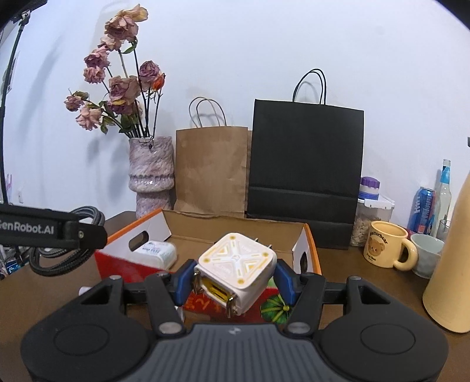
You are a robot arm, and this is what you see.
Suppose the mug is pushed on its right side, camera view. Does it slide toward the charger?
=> Yes.
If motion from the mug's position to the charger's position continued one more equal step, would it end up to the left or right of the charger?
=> Left.
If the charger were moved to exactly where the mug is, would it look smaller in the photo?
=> Yes.
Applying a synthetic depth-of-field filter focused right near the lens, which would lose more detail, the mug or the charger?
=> The mug.
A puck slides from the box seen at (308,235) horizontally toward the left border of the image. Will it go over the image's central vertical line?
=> Yes.
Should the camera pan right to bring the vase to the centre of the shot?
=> No.
